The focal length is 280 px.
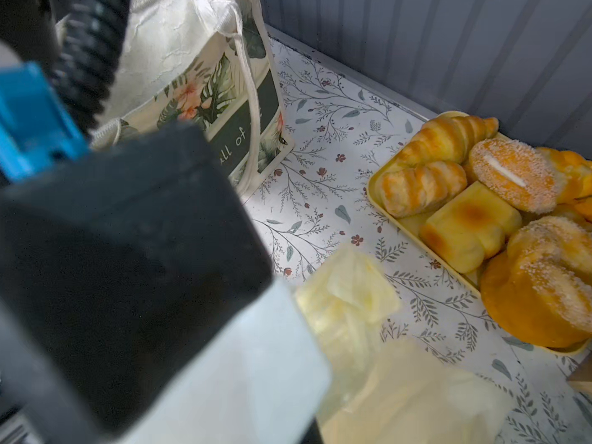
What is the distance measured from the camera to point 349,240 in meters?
0.42

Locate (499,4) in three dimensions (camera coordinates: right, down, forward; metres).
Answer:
(0.253, -0.254, 0.362)

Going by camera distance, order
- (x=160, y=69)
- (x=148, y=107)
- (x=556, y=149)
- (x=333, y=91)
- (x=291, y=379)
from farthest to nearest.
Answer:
(x=333, y=91) > (x=556, y=149) > (x=160, y=69) > (x=148, y=107) > (x=291, y=379)

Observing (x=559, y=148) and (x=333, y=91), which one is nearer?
(x=559, y=148)

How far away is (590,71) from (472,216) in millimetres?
202

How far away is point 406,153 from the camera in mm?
438

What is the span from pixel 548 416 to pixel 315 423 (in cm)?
39.1

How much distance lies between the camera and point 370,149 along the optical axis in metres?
0.48

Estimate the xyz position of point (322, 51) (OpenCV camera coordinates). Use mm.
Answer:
(57, -355, 630)

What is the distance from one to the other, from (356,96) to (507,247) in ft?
1.15

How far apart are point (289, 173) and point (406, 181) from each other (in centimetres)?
18.7

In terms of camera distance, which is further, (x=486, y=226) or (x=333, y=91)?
(x=333, y=91)

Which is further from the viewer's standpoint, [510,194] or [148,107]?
[510,194]

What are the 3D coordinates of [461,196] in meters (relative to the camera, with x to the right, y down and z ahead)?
(0.213, -0.031, 0.373)

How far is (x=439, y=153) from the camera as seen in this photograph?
0.42 meters

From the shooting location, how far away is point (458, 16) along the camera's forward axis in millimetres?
402

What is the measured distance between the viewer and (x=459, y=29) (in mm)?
412

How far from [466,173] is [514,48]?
158 millimetres

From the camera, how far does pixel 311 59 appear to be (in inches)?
24.11

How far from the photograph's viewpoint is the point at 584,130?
38.5 centimetres

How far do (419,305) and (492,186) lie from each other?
0.17 metres

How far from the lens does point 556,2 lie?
0.33 meters

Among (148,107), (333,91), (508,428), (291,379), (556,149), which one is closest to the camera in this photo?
(291,379)
